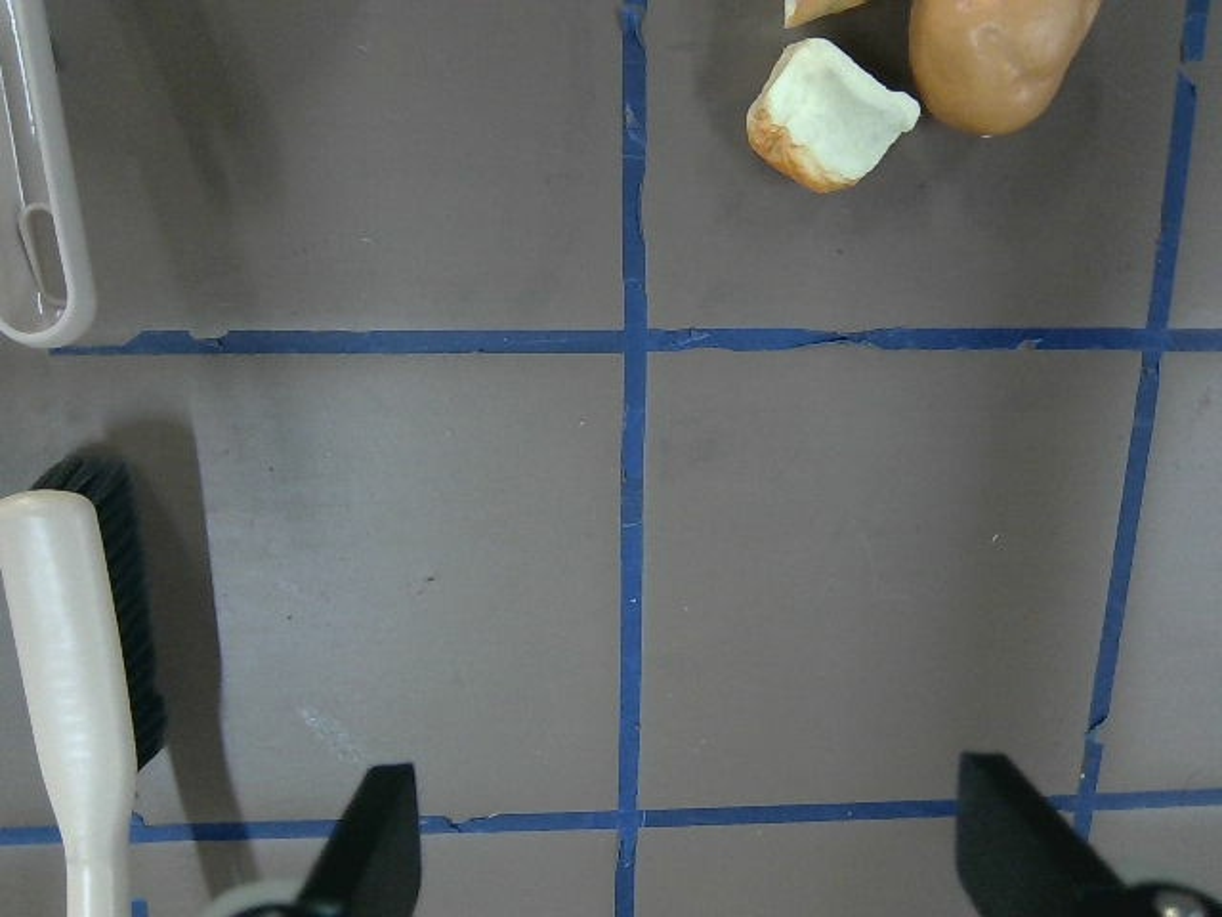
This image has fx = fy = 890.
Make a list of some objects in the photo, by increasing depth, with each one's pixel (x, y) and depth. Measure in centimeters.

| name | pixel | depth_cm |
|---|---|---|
| white bread piece | [823, 123] | 34.5 |
| white handled brush | [71, 570] | 34.7 |
| white plastic dustpan | [46, 283] | 37.2 |

